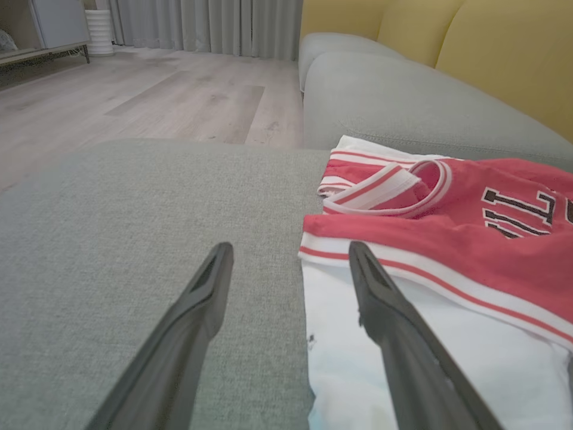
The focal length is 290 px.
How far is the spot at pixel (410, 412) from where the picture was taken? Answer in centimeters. roughly 5.9 centimeters
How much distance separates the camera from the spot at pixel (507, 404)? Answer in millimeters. roughly 120 millimeters
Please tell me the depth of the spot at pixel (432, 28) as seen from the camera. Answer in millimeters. roughly 1442 millimeters
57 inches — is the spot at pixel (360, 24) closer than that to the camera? no
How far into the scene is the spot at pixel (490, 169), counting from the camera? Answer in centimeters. roughly 23.6 centimeters
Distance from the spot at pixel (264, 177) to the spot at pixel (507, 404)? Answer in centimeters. roughly 23.5 centimeters
